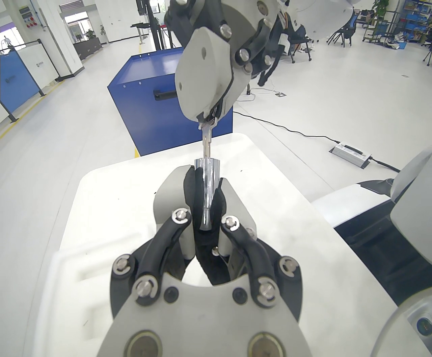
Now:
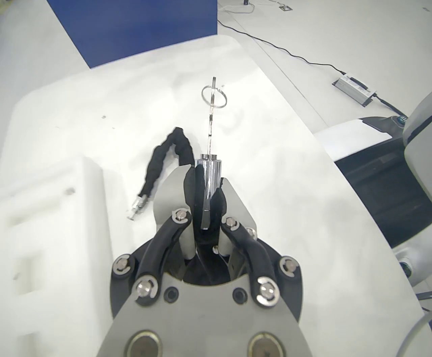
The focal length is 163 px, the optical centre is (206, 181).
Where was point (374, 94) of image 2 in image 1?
[370, 157]
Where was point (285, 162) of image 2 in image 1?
[294, 230]
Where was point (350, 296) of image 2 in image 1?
[359, 342]
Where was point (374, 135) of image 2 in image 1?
[374, 198]
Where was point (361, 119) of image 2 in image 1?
[359, 184]
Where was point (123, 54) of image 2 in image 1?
[164, 145]
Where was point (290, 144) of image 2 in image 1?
[296, 216]
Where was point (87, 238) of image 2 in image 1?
hidden
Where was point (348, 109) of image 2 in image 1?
[348, 172]
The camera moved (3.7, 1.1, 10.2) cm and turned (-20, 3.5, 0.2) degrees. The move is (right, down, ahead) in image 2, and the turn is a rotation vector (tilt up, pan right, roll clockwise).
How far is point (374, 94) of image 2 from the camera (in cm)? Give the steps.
Match in image 1: (370, 157)
Lens distortion: too large to triangulate
Depth by eye ~ 103.4 cm
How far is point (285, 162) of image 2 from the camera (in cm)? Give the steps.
Match in image 1: (294, 230)
Lens distortion: small
Without the rotation = (294, 230) rotated by (20, -3.5, -0.2) degrees = (278, 171)
Disparity in y = 171 - 162 = 9 px, too small to triangulate
Depth by eye ~ 25.8 cm
